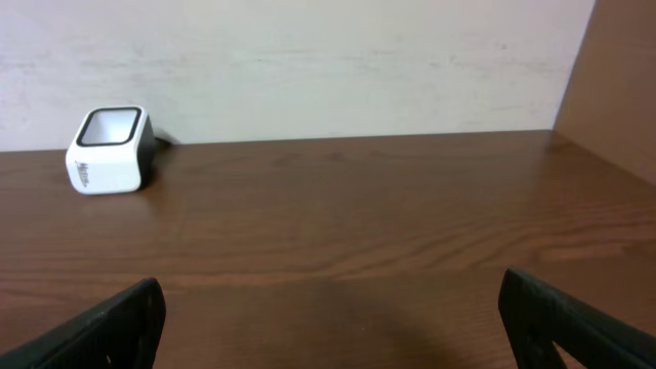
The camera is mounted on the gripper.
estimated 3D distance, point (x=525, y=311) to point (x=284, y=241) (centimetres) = 30.3
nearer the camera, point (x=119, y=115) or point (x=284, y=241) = point (x=284, y=241)
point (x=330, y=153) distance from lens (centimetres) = 56.4
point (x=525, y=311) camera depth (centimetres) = 8.5
